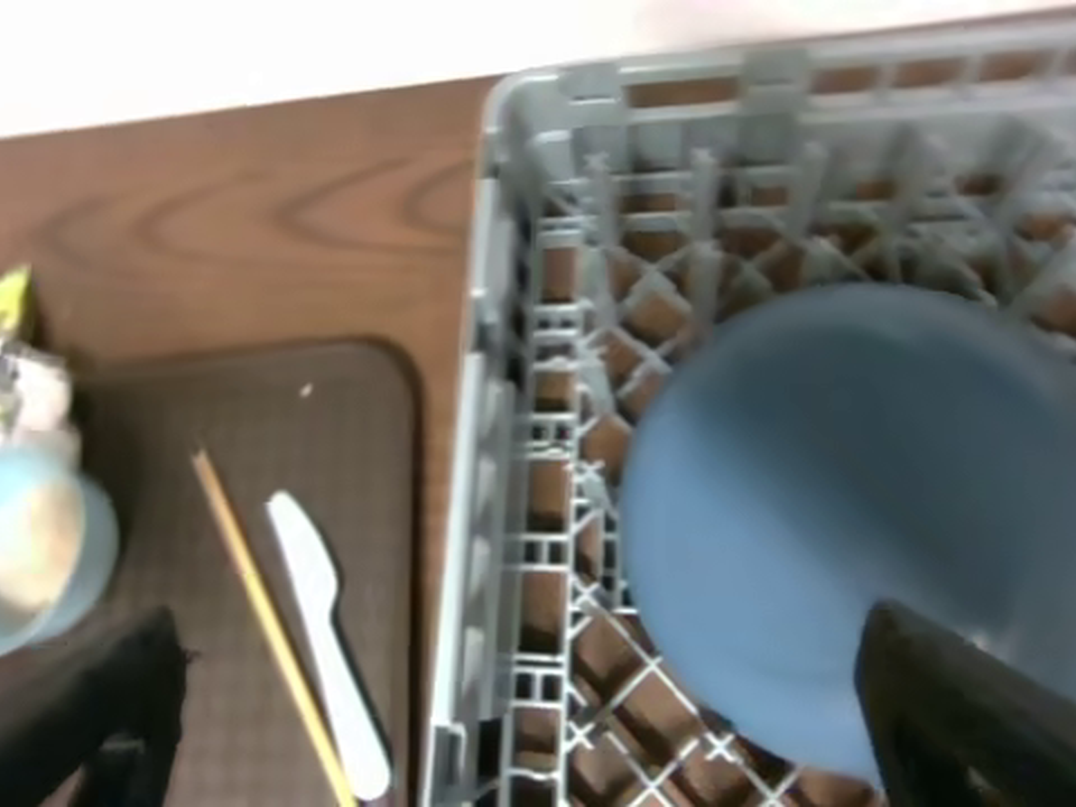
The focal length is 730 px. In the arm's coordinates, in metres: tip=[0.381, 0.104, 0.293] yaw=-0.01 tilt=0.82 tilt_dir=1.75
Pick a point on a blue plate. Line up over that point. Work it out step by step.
Blue plate: pixel (870, 516)
Going straight down, the gripper lands at: (643, 679)
Error right in the image ≈ 0.086 m
Error up in the image ≈ 0.053 m
Image right, in the arm's axes = (cos(yaw), sin(yaw)) = (cos(-0.01), sin(-0.01)) = (1.000, -0.010)
Image up, in the arm's axes = (-sin(yaw), cos(yaw)) = (0.010, 1.000)
Move = error right × image right + error up × image up = 0.086 × (1.000, -0.010) + 0.053 × (0.010, 1.000) = (0.087, 0.052) m
Target = tip + move = (0.381, 0.104) + (0.087, 0.052) = (0.468, 0.156) m
Length of the move = √(0.087² + 0.052²) = 0.101 m
Lined up before moving (within 0.02 m)? 0.101 ≥ 0.02, so no
